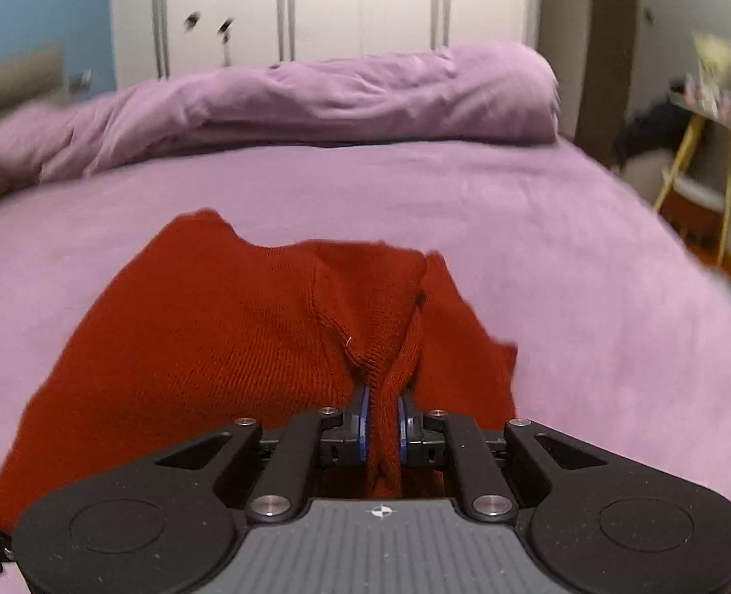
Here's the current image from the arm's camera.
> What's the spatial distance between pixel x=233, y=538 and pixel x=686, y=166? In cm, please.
about 225.1 centimeters
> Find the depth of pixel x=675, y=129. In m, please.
about 1.307 meters
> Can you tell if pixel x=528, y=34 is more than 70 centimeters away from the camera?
yes
